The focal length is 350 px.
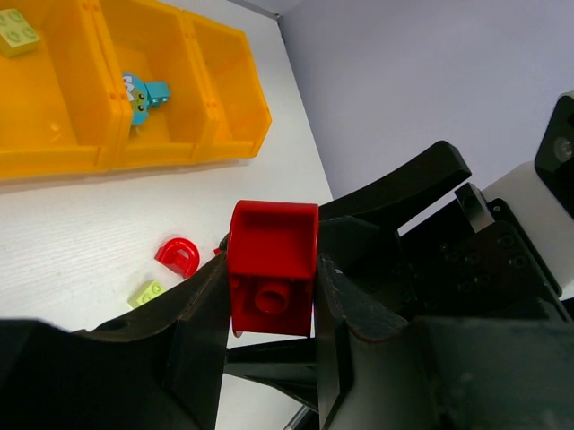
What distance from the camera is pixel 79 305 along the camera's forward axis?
332 millimetres

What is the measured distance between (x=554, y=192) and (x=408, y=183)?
0.191 ft

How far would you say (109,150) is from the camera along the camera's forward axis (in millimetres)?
340

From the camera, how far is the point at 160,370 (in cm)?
6.6

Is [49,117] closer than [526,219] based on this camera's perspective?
No

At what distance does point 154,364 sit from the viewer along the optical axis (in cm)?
6.3

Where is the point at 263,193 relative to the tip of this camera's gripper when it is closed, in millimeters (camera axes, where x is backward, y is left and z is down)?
(-438, 28, -61)

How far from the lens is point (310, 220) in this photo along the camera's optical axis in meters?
0.14

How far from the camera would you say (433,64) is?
656mm

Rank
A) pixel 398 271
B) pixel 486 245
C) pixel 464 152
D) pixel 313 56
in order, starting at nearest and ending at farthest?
pixel 486 245, pixel 398 271, pixel 464 152, pixel 313 56

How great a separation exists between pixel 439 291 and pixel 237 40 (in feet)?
1.57

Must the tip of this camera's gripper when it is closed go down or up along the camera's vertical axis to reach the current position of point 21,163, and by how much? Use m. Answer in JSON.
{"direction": "up", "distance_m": 0.064}

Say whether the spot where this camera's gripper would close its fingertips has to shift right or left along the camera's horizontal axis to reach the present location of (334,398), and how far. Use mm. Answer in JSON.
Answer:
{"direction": "right", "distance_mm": 17}

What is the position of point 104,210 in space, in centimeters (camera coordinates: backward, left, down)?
(-37.1, 19.1, -1.0)

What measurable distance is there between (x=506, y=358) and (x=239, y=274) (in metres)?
0.10

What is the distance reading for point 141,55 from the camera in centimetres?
45.0

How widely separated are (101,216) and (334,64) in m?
0.60

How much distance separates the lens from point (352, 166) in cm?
78.9

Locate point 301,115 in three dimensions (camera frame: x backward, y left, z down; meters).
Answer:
(-0.751, -0.039, -0.226)

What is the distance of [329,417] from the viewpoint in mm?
88

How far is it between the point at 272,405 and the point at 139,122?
0.42 meters

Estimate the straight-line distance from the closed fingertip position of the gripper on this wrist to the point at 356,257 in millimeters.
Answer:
65

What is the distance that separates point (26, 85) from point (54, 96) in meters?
0.02

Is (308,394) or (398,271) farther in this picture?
(398,271)

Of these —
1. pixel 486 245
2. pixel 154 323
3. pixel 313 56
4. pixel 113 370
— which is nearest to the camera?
pixel 113 370

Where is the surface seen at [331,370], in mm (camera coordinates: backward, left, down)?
(-85, -12, 37)

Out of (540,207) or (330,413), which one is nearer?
(330,413)
